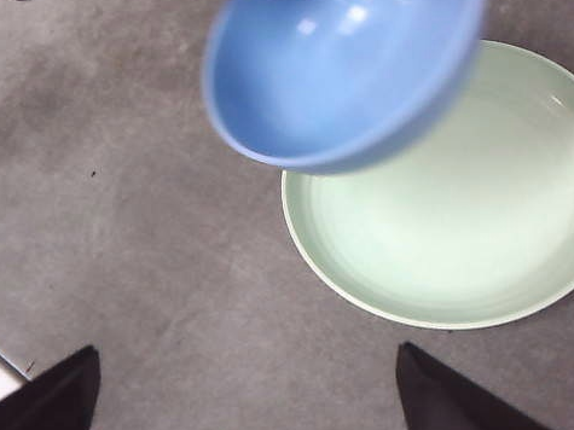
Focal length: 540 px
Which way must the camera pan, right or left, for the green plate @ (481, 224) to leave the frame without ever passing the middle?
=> left
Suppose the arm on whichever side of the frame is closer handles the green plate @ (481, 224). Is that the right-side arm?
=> yes
